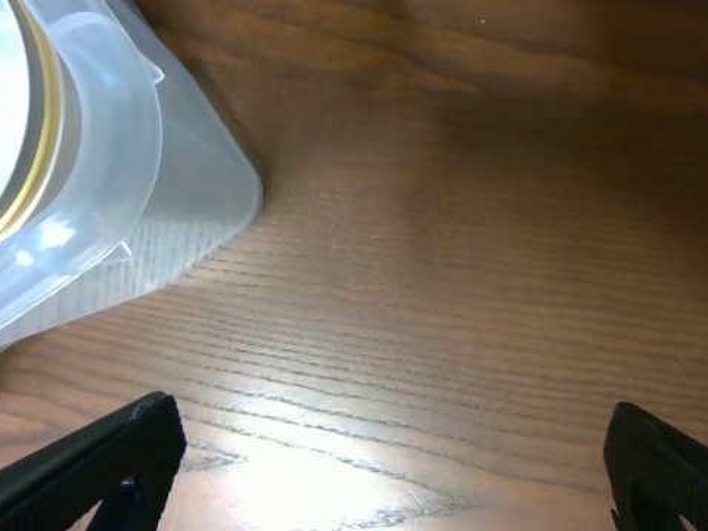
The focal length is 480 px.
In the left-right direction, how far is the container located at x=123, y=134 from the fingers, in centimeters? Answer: 4.8 centimeters to the left
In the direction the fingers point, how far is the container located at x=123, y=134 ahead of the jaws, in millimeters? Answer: About 16 millimeters
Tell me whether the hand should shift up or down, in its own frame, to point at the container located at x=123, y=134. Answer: Up
